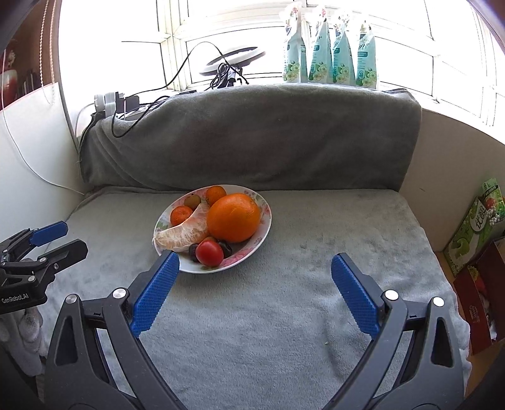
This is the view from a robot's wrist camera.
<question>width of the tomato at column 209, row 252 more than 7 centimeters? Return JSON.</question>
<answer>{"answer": false}</answer>
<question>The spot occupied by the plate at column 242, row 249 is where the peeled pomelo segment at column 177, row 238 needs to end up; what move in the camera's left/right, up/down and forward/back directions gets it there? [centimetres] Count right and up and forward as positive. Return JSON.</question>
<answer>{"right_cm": 8.6, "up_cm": -1.2, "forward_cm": 0.1}</answer>
